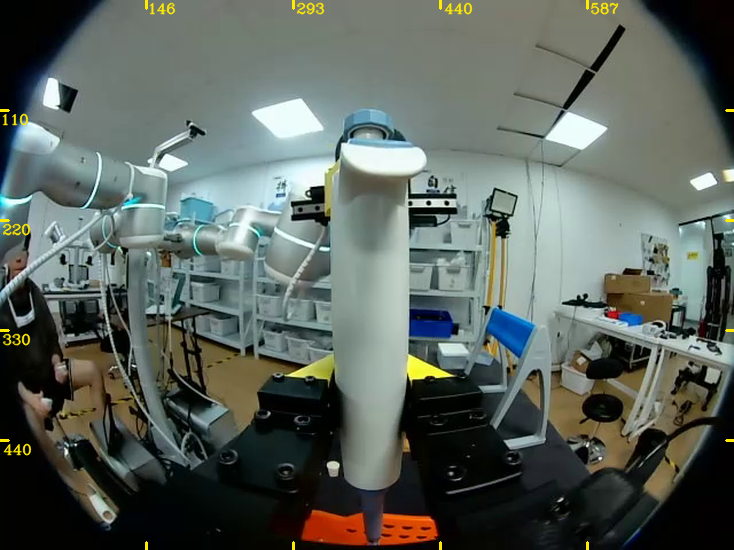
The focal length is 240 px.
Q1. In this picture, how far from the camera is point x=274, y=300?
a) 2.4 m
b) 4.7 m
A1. a

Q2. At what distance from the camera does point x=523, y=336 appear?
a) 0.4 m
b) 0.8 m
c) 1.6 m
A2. a

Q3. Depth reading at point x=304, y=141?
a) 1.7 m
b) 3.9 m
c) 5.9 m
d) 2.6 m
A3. d

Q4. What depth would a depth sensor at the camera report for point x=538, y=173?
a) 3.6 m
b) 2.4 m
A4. b

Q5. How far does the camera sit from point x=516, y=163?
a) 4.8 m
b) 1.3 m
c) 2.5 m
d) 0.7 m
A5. c

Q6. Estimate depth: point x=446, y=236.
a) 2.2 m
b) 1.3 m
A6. a

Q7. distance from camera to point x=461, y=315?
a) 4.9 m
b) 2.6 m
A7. b

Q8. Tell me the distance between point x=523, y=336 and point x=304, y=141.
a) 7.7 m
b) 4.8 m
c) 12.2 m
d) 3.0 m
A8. d

